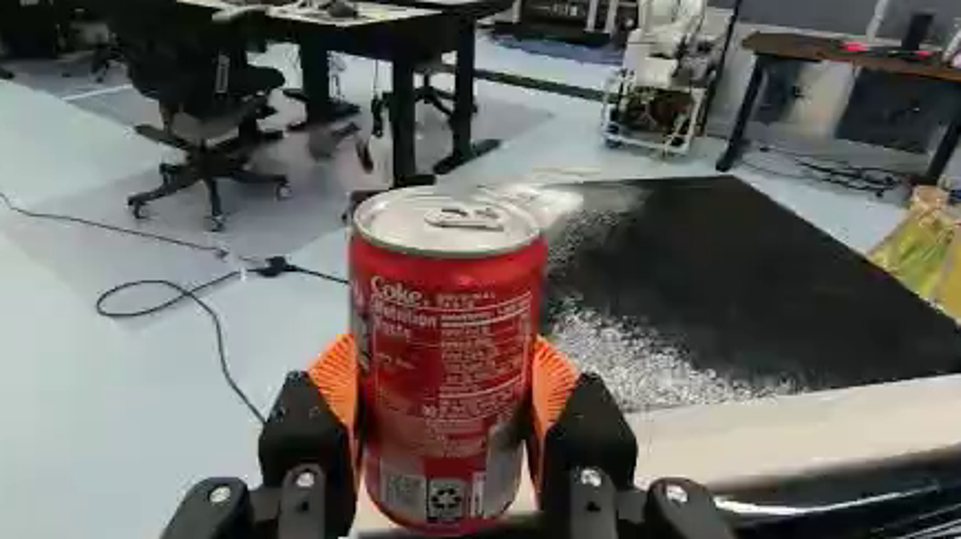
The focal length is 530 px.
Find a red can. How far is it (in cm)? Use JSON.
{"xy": [447, 356], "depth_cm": 14.2}
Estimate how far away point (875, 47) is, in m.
2.581
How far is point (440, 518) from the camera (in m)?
0.167
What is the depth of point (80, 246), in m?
1.935
